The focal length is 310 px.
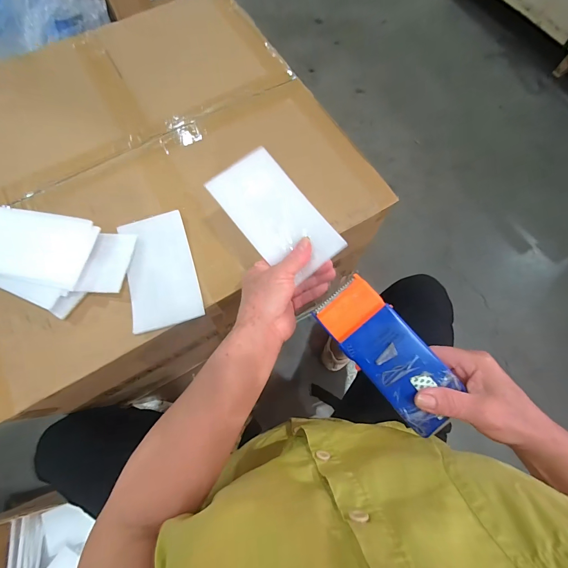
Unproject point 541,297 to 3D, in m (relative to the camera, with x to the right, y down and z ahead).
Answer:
(0.815, 0.042, 0.974)

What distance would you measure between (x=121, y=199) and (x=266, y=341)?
0.900ft

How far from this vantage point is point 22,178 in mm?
428

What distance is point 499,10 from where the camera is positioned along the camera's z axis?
1.322 meters

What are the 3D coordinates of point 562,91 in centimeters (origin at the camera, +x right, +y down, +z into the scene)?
(115.5, -79.9, 127.6)

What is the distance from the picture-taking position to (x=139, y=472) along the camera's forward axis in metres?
0.242

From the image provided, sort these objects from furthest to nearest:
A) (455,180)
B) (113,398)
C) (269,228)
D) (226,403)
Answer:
(455,180) > (113,398) > (269,228) > (226,403)

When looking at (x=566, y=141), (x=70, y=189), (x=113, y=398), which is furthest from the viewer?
(x=566, y=141)

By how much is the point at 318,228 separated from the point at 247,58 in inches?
14.50

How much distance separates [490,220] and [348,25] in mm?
1052

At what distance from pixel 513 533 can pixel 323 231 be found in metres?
0.263

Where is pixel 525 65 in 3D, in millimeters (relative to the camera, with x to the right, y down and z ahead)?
(1066, -963, 1355)

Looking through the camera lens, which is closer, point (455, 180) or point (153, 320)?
point (153, 320)

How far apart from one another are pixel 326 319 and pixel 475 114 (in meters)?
1.631

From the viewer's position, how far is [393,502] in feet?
0.661

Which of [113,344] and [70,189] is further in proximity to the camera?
[70,189]

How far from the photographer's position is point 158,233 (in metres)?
0.379

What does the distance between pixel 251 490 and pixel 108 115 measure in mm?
527

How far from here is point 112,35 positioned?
1.711ft

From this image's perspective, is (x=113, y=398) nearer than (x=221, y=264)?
No

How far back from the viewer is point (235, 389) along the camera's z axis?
27.0cm

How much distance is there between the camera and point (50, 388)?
0.337 metres

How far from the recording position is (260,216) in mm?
326
